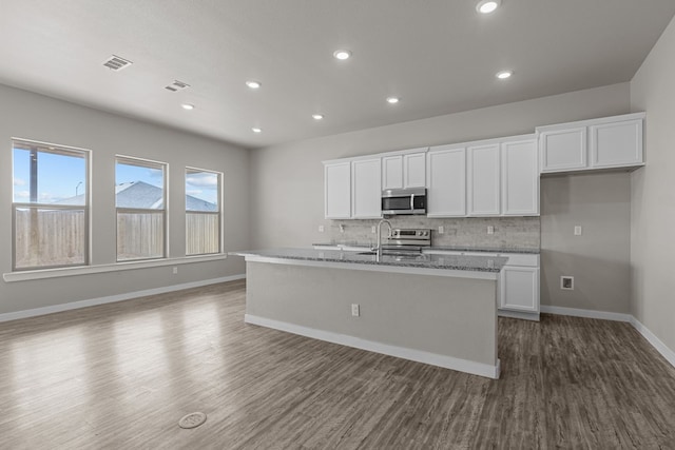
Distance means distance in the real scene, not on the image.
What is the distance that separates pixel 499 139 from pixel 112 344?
521 centimetres

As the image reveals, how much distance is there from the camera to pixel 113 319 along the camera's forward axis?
166 inches

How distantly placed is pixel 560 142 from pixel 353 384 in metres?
3.70

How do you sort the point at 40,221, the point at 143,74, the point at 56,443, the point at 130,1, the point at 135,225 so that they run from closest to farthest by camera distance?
the point at 56,443, the point at 130,1, the point at 143,74, the point at 40,221, the point at 135,225

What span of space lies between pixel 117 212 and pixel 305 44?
13.8 ft

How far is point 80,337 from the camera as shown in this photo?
3.56 meters

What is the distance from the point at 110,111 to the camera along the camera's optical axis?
505cm

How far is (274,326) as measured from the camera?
3883 mm

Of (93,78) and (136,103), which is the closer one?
(93,78)

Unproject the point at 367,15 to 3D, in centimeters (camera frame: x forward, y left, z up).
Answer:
(269, -25, 171)

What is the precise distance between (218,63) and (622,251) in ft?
17.1

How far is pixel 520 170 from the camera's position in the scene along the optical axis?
4336 millimetres

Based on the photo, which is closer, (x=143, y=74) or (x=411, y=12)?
(x=411, y=12)

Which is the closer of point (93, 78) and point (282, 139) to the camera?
point (93, 78)

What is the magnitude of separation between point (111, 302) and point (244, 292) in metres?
2.01

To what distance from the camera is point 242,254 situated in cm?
382

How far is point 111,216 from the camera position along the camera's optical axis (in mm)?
5195

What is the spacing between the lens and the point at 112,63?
11.4 feet

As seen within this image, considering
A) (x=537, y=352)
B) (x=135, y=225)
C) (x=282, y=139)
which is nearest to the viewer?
(x=537, y=352)

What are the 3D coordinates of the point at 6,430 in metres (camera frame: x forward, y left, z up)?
(1.96, 1.96, -1.22)

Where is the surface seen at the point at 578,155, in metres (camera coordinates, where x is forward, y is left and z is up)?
(3.89, -2.85, 0.82)

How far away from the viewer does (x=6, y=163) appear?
4188mm

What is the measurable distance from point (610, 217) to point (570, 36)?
2.34 m
